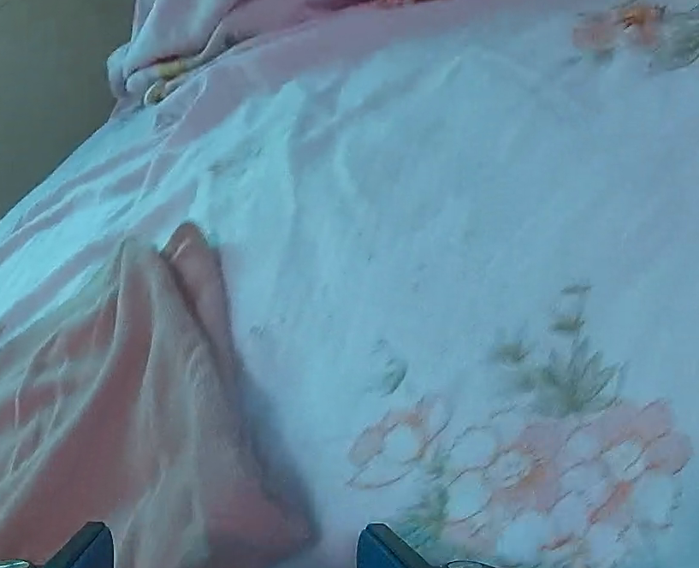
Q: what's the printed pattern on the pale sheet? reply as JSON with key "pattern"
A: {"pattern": "floral"}
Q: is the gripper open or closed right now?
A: open
Q: In this image, which is closer: the spot at (528, 38) or the spot at (654, 567)? Answer in a sentence.
A: From the camera's viewpoint, the closer of the spot at (528, 38) and the spot at (654, 567) is the spot at (654, 567).
Q: Estimate the camera's range to the spot at (30, 293). Answer in mm. Answer in a sentence.
A: In this image, the depth of the spot at (30, 293) is roughly 486 mm.
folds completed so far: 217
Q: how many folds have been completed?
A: 217 folds have been completed so far.
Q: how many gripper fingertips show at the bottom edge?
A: two
Q: Could you check if the spot at (320, 106) is closer to the camera than 960 mm? True or false?
A: True
